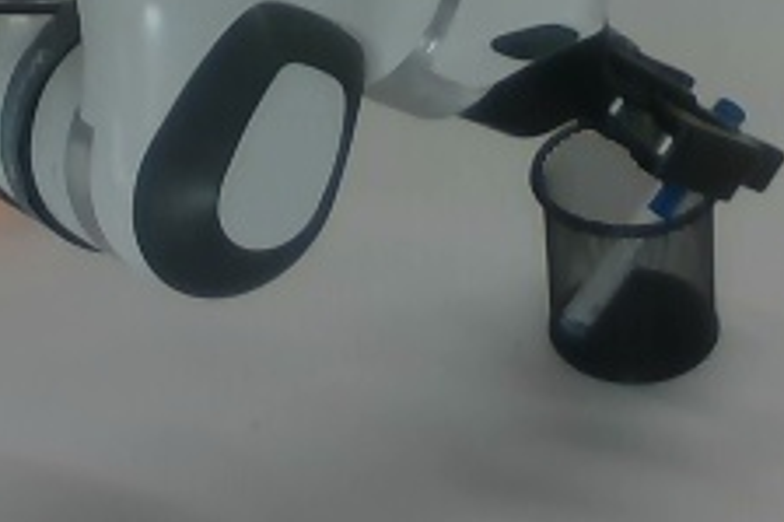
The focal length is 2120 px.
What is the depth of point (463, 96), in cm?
83.4
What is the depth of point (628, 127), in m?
0.88
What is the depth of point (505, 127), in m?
0.88
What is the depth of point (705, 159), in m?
0.87
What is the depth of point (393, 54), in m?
0.81
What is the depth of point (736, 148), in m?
0.88
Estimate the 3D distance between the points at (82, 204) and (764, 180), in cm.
32.3
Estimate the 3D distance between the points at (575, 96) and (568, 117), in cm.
1.1
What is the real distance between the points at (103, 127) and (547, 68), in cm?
19.4
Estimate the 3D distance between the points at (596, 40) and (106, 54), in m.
0.22
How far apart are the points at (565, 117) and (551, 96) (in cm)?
1.6
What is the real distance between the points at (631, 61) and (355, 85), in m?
0.17
